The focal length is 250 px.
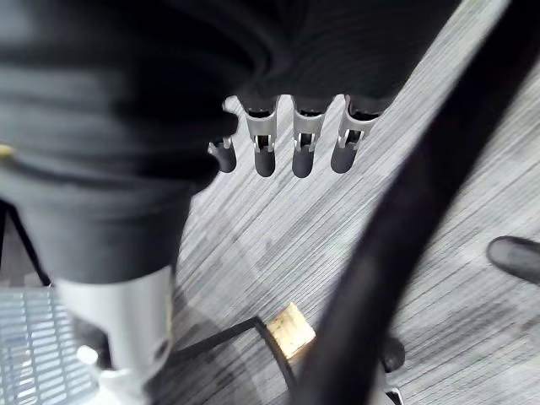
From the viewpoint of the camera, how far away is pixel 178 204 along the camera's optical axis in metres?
0.058

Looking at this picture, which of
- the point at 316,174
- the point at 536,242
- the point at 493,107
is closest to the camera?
the point at 493,107

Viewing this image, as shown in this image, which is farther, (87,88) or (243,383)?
(243,383)

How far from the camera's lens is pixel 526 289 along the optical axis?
1.542ft

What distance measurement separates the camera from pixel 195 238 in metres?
0.942

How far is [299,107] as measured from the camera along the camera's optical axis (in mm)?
106

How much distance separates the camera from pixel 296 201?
0.717m

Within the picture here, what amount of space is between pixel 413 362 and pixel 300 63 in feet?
2.258

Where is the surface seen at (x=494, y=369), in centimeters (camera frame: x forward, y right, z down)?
(48.2, 45.0, 30.4)

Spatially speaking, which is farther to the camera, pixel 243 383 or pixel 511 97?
pixel 243 383

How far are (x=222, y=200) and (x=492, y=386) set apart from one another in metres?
0.801

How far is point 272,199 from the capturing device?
2.495ft

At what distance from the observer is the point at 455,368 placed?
1.691 feet

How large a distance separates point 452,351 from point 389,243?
0.634m

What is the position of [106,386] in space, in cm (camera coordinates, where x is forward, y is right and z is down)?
(7.5, -4.6, 5.1)

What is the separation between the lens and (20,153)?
6.2cm

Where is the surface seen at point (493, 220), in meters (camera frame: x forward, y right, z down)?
(0.507, 0.462, 0.016)

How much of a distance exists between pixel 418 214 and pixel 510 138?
636 mm

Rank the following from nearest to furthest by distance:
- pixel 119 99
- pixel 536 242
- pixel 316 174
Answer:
pixel 119 99, pixel 536 242, pixel 316 174

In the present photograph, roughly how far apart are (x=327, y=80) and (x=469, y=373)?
68.5cm

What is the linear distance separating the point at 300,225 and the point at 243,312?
330mm

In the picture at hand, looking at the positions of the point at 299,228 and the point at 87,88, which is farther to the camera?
the point at 299,228

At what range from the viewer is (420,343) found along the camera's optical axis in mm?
551
